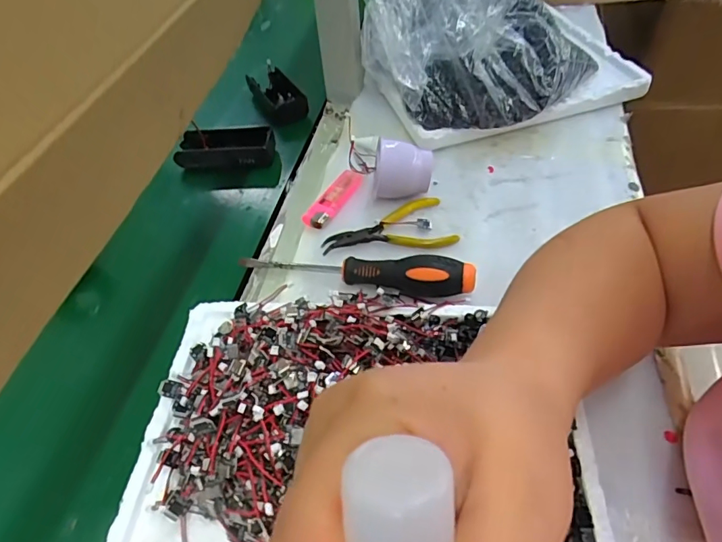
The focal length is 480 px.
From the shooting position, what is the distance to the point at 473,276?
368 millimetres

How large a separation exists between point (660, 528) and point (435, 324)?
17.6 centimetres

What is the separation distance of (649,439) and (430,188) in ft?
0.922

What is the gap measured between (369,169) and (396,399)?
0.377m

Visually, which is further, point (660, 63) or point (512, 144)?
point (660, 63)

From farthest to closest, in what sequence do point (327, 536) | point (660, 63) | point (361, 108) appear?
1. point (660, 63)
2. point (361, 108)
3. point (327, 536)

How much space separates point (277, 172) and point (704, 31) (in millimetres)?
873

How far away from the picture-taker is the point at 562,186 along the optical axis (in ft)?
1.540

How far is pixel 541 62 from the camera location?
497 mm

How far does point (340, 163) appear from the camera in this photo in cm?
51.2

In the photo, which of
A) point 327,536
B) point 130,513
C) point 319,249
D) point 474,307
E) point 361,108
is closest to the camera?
point 327,536

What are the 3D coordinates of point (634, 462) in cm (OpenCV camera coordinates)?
(17.0, 11.9, 29.7)

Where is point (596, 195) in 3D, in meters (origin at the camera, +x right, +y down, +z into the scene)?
(0.226, -0.072, 0.461)

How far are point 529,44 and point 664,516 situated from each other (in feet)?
1.452

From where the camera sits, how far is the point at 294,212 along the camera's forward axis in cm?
46.5

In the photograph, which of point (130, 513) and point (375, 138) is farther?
point (375, 138)

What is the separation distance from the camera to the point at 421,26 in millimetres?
507

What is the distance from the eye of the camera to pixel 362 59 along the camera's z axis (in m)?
0.541

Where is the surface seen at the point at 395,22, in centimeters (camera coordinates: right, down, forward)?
(3.5, -25.0, 48.3)

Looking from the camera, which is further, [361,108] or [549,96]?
[361,108]

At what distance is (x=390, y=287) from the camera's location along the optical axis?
0.386m

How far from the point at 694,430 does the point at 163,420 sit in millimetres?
327

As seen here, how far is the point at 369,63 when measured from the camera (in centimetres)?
53.1
